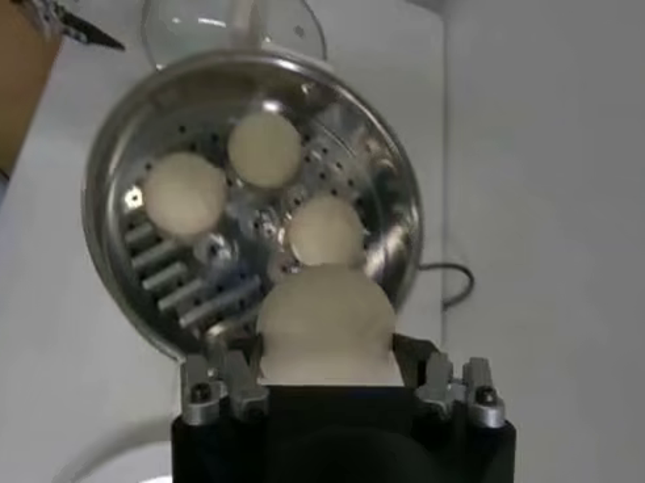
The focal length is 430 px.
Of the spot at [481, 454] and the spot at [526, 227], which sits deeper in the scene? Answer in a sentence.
Of the spot at [481, 454] and the spot at [526, 227], the one farther from the camera is the spot at [526, 227].
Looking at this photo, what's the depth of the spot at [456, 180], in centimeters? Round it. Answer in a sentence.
From where the picture was taken, the spot at [456, 180] is about 68 centimetres away.
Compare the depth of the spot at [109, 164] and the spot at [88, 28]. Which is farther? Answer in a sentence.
Of the spot at [109, 164] and the spot at [88, 28], the more remote from the camera is the spot at [88, 28].
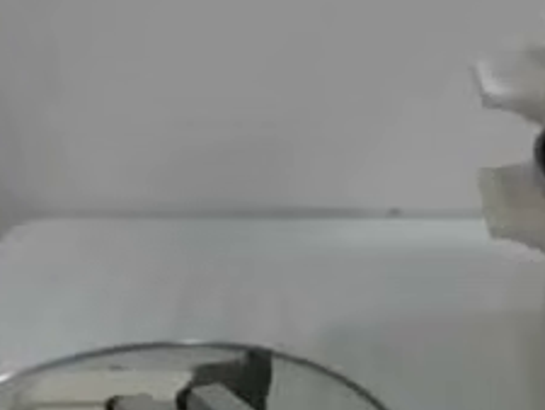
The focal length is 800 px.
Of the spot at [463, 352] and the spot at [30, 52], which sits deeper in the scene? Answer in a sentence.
Of the spot at [463, 352] and the spot at [30, 52], the one farther from the camera is the spot at [30, 52].
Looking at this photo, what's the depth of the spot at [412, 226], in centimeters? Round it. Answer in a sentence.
From where the picture was taken, the spot at [412, 226] is about 68 centimetres away.
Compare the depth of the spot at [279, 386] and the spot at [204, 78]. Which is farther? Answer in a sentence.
Of the spot at [279, 386] and the spot at [204, 78], the more remote from the camera is the spot at [204, 78].
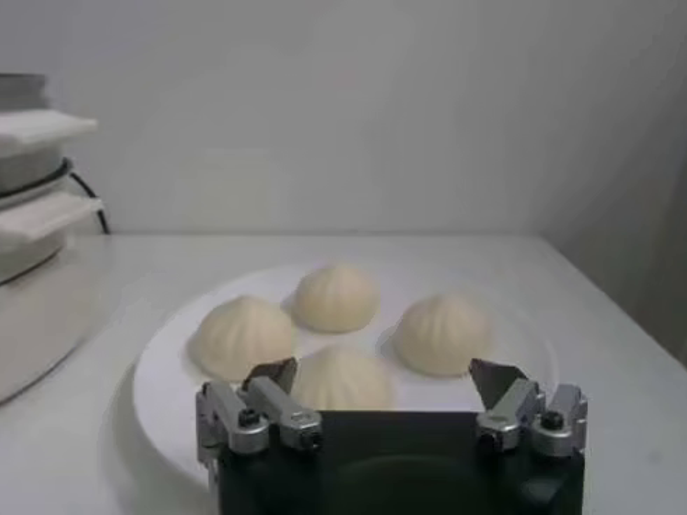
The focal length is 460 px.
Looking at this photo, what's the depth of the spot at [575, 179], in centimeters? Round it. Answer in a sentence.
From where the picture was taken, the spot at [575, 179] is about 59 centimetres away.
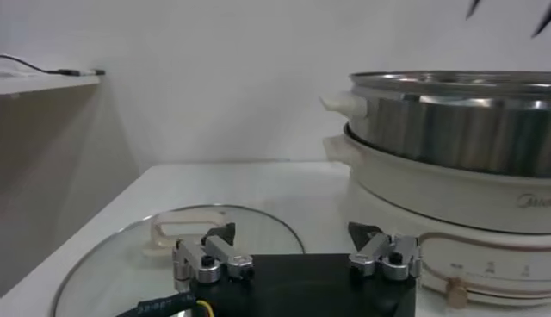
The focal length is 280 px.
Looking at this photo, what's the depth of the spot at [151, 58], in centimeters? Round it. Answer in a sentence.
From where the picture was taken, the spot at [151, 58] is about 61 centimetres away.
